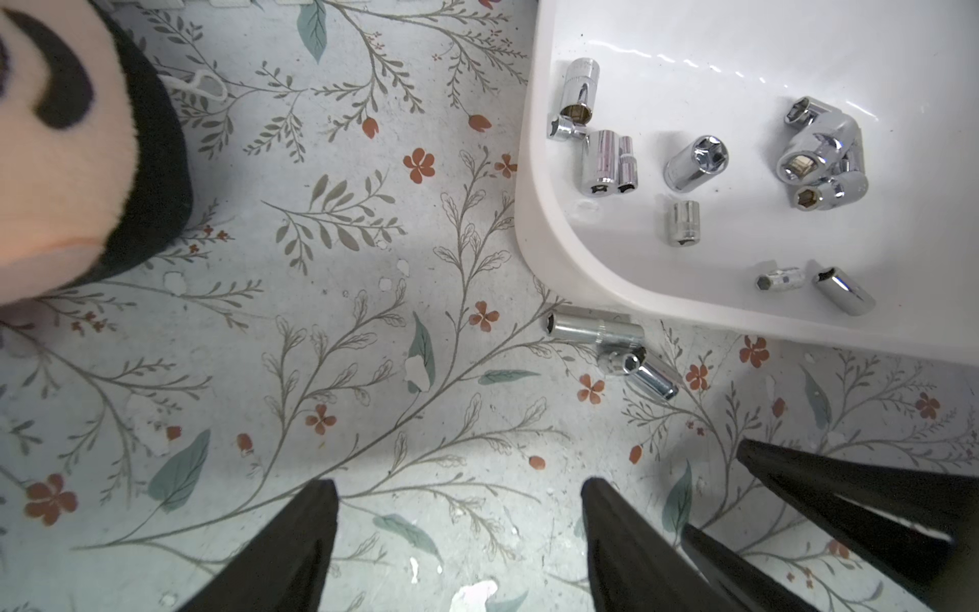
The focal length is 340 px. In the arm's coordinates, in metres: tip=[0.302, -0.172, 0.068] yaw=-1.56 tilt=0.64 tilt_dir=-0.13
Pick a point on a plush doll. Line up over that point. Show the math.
Plush doll: pixel (97, 196)
Spot straight below the gripper: (453, 443)
Error right in the image ≈ -0.107 m
Error up in the image ≈ 0.079 m
Image right, in the arm's axes = (cos(yaw), sin(yaw)) = (cos(-1.56), sin(-1.56)) = (0.011, -1.000)
Image up, in the arm's axes = (-sin(yaw), cos(yaw)) = (1.000, 0.011)
Move = error right · image right + error up · image up = -0.107 · (0.011, -1.000) + 0.079 · (1.000, 0.011) = (0.078, 0.108) m
New position = tip + move = (0.302, -0.172) + (0.078, 0.108) = (0.380, -0.064) m
Length of the move = √(0.078² + 0.108²) = 0.133 m
Lined up already (within 0.02 m)? 0.133 ≥ 0.02, so no
